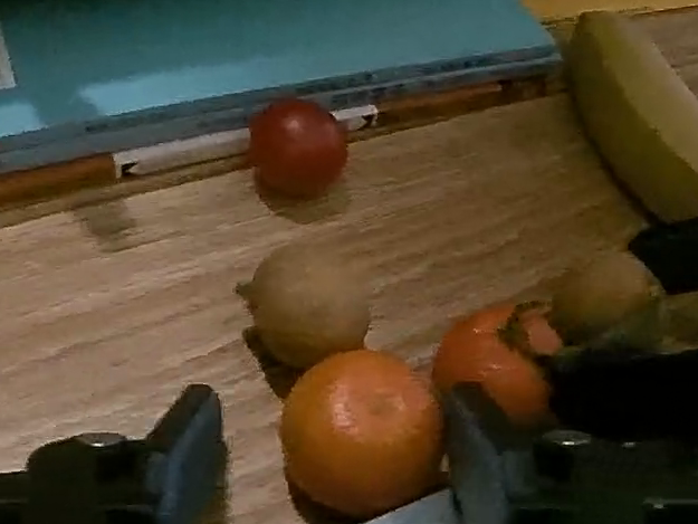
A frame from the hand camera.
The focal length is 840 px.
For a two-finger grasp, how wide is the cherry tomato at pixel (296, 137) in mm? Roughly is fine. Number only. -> 25
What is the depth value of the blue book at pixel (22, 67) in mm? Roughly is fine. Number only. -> 202
